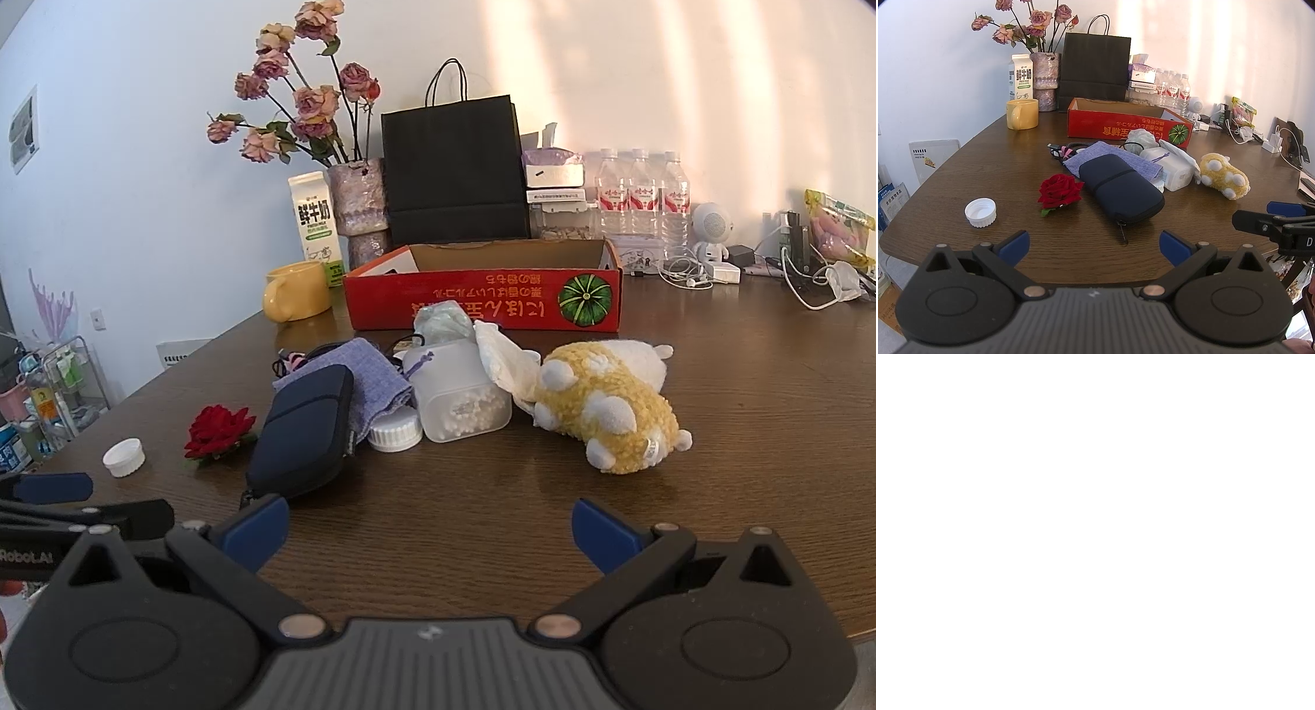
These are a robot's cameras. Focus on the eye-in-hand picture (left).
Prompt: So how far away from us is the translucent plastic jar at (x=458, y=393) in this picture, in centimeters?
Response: I'd say 29.1 centimeters.

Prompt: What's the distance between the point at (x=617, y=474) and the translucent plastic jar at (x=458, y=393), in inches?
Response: Around 4.6 inches, point to point.

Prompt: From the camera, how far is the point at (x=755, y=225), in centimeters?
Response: It's 70.1 centimeters away.

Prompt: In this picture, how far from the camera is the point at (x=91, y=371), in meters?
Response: I'd estimate 1.471 meters.

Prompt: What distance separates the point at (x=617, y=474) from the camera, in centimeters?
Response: Close to 24.6 centimeters.

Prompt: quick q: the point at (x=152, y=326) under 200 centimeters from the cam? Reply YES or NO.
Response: YES

